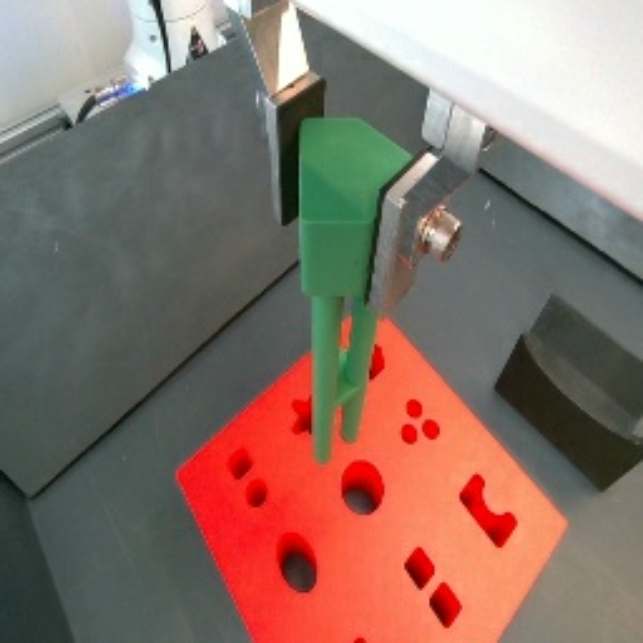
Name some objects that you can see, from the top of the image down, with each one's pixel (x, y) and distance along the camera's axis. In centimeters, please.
- black curved block: [576, 385]; 41.6 cm
- red board with holes: [420, 528]; 30.9 cm

